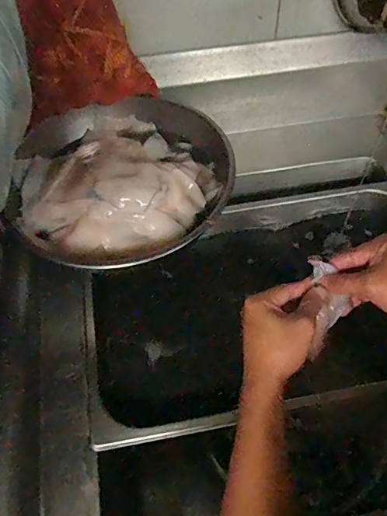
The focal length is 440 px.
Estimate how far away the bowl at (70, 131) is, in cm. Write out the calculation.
Edge pixels: (13, 179), (235, 179)
Physical size ≈ 31.4 cm
Size in the image = 235 - 13 = 222 px
Depth = focal length × physical size / size in the image = 440 × 31.4 / 222 = 62.2 cm
